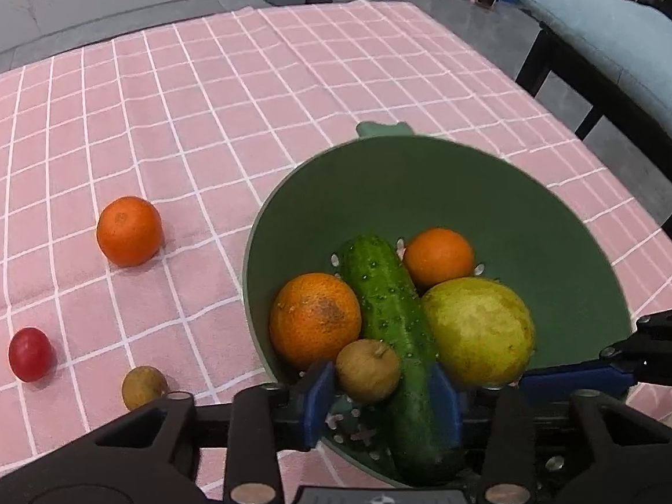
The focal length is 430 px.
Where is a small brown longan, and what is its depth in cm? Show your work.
Location: (369, 371)
Opposite edges: (351, 343), (386, 398)
Span in pixels = sqrt((386 - 351)**2 + (398 - 343)**2) = 65 px
Real span ~ 2.4 cm
Depth = focal length * real span / span in pixels = 430 * 2.4 / 65 = 15.9 cm
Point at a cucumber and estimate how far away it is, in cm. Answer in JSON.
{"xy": [392, 319], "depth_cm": 19.5}
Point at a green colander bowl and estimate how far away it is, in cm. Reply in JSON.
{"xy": [496, 203], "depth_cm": 26.2}
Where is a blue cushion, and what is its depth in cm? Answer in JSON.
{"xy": [653, 71], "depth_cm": 44.8}
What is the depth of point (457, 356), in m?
0.206
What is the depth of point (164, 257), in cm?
24.6
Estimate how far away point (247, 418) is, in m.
0.086
